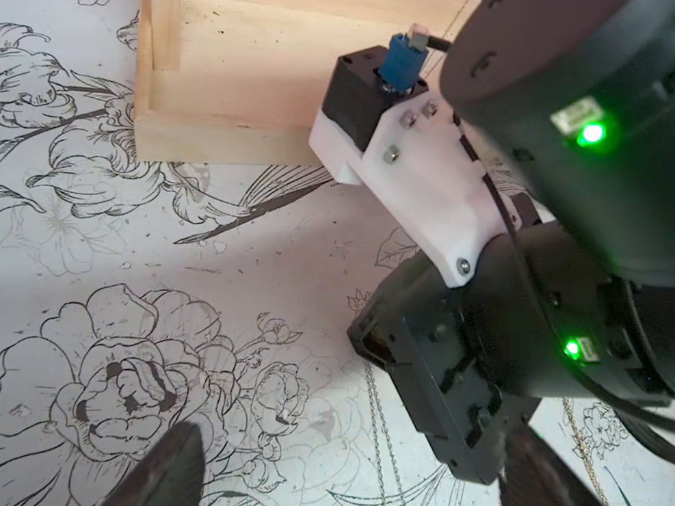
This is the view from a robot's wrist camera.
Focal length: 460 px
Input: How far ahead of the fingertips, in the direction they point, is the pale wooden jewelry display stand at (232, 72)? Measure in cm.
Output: 26.1 cm
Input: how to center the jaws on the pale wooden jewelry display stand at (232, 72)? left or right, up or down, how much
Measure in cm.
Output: 8.6 cm left, 1.1 cm up
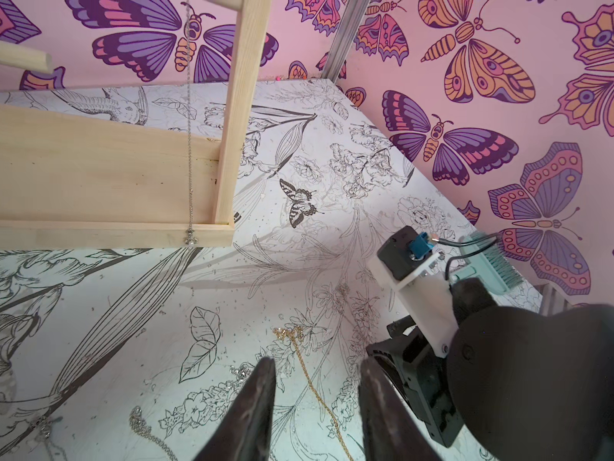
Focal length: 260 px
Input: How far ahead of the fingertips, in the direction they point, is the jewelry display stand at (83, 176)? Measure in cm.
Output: 23.0 cm
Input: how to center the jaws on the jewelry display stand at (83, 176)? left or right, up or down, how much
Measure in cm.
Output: 27.5 cm left, 0.0 cm up
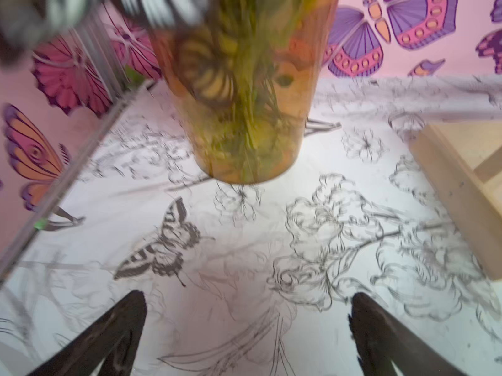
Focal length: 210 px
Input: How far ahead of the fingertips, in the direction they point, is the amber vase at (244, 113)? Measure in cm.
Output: 12.1 cm
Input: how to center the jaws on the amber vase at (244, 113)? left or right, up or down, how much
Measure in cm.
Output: 0.3 cm left, 5.8 cm up
